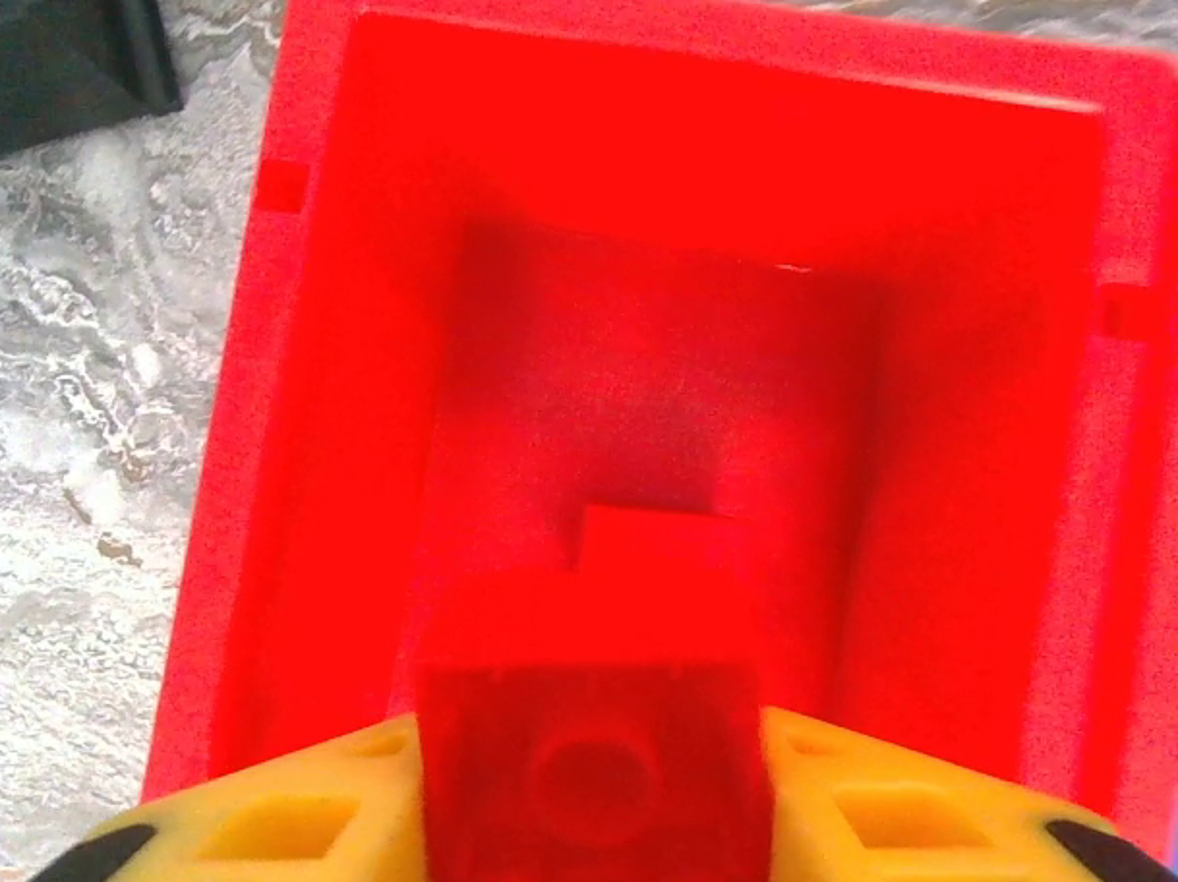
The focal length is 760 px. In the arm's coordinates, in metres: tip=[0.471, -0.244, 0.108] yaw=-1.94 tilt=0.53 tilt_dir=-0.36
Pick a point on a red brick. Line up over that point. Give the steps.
Red brick: pixel (590, 793)
Where the gripper would land: (594, 750)
Offset right in the image ≈ 0.000 m
Offset up in the image ≈ 0.003 m
Image right, in the arm's axes = (cos(yaw), sin(yaw)) = (cos(-1.94), sin(-1.94)) = (-0.361, -0.933)
Image up, in the arm's axes = (-sin(yaw), cos(yaw)) = (0.933, -0.361)
Move = offset right · image right + offset up · image up = 0.000 · (-0.361, -0.933) + 0.003 · (0.933, -0.361) = (0.003, -0.001) m
Target = tip + move = (0.471, -0.244) + (0.003, -0.001) = (0.474, -0.245) m
Length of the move = √(0.003² + (-0.001)²) = 0.003 m
Lined up already (within 0.02 m)? 0.003 < 0.02, so yes
